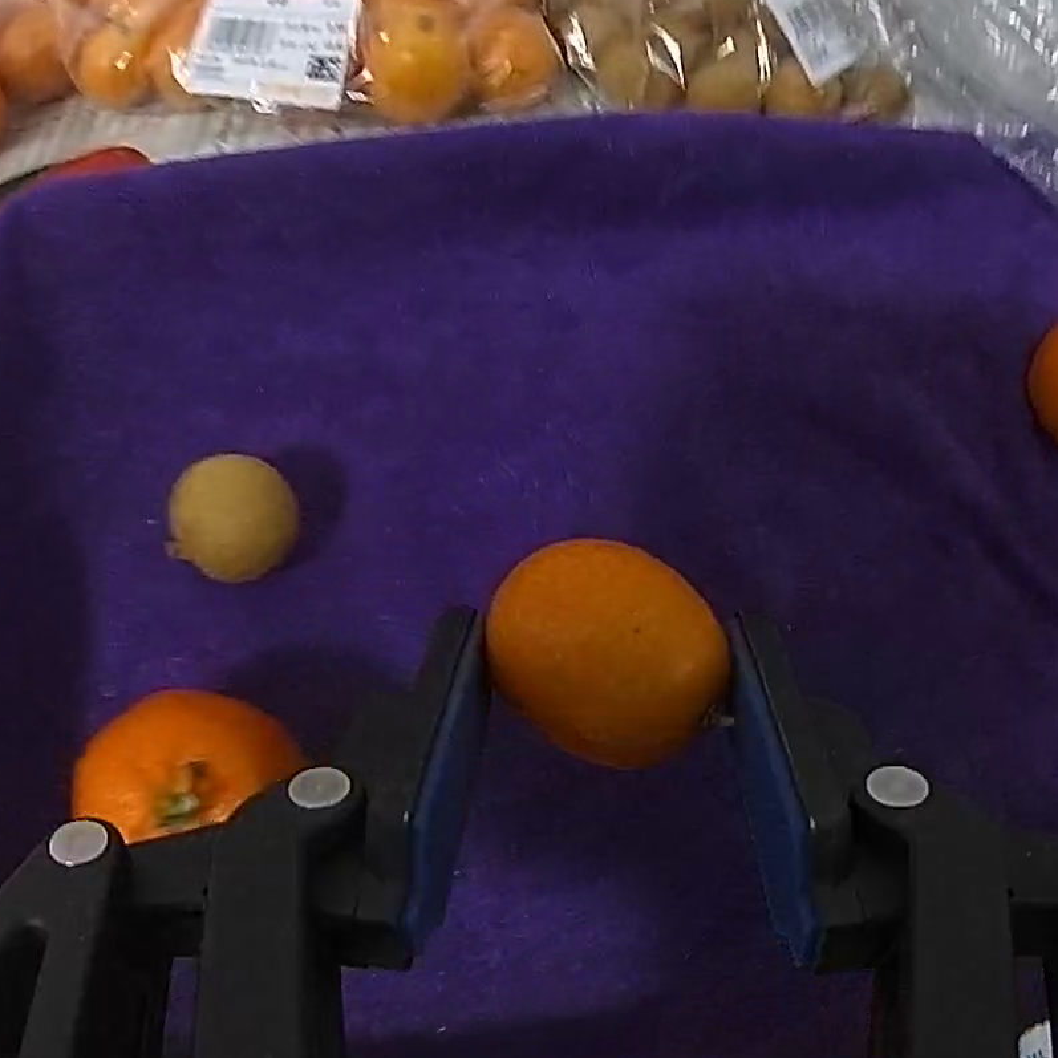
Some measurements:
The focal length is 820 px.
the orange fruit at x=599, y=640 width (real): 3 cm.
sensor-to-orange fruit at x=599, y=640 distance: 10 cm.
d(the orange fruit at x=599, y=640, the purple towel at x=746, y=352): 11 cm.
